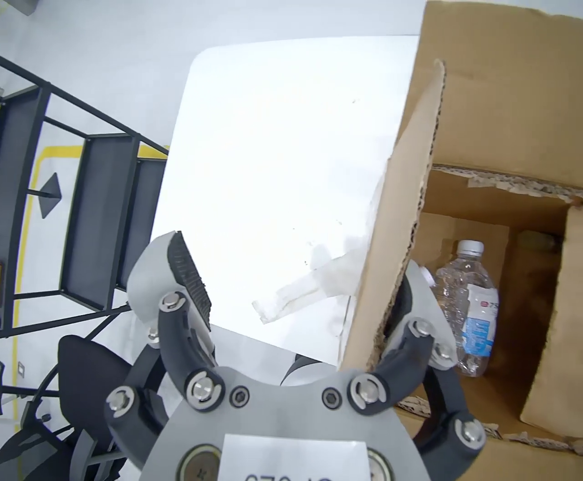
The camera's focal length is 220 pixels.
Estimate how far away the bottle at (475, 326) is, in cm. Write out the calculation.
Real span ~ 14.4 cm
Edge pixels: (455, 259), (487, 364)
Apparent span = sqrt((487 - 455)**2 + (364 - 259)**2) = 110 px
Depth = focal length * real span / apparent span = 220 * 14.4 / 110 = 28.8 cm
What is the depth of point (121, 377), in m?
0.77
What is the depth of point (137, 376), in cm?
7.8
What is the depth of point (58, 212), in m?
1.59
